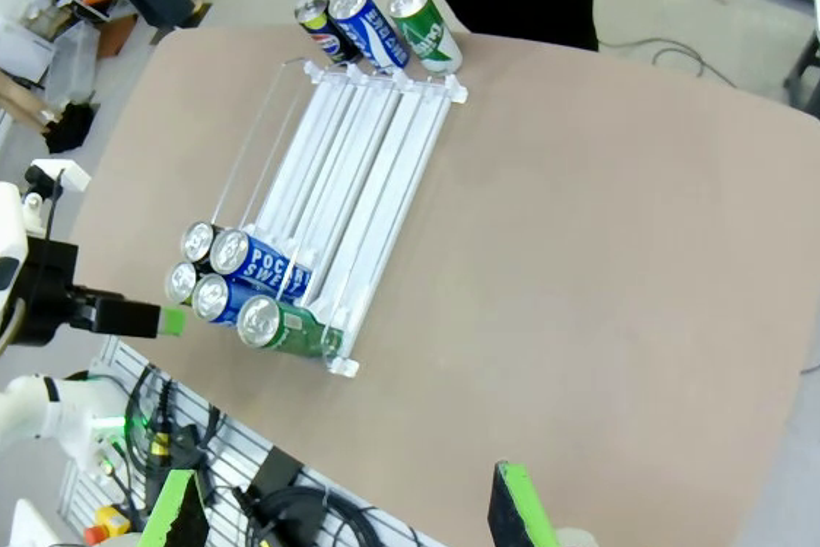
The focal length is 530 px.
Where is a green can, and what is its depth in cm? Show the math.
Position in the image: (275, 326)
Endpoints: (285, 352), (294, 306)
Apparent span = √((294 − 285)² + (352 − 306)²) = 47 px
Physical span ≈ 4.7 cm
Depth = focal length × physical span / apparent span = 530 × 4.7 / 47 = 53.0 cm
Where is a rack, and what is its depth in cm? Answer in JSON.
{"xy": [336, 199], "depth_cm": 67.0}
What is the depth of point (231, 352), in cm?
71.2
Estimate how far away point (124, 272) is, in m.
0.861
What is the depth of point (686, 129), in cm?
48.6
